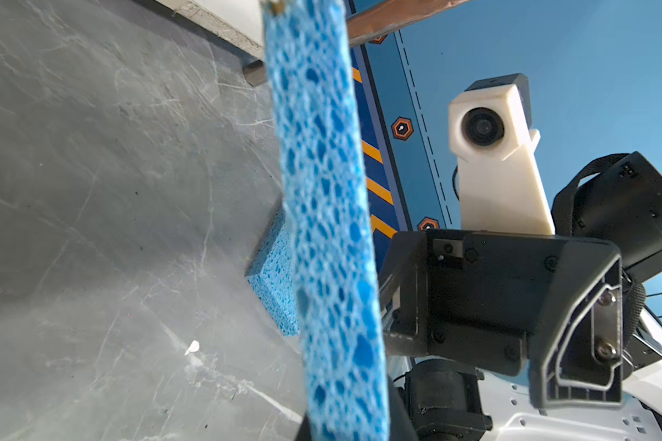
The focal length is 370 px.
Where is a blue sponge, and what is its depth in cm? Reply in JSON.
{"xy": [308, 46], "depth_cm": 6.1}
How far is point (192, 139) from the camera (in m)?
0.301
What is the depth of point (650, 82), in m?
0.624
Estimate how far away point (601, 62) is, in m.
0.642
